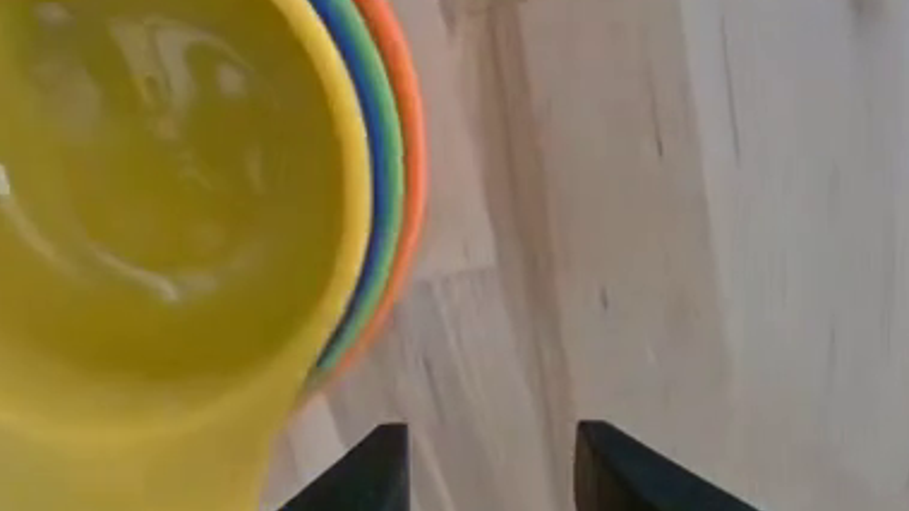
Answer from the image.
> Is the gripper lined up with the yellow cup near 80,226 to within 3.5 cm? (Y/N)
N.
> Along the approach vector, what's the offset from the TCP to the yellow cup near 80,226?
4 cm.
